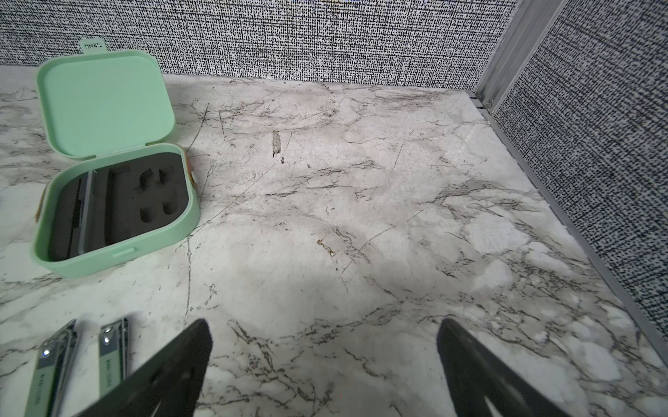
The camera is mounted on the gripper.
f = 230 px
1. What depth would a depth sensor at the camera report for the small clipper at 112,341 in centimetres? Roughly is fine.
14 centimetres
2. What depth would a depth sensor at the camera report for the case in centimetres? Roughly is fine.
22 centimetres
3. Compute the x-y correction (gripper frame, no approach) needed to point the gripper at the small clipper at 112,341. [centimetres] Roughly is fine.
left by 13 centimetres / down by 4 centimetres
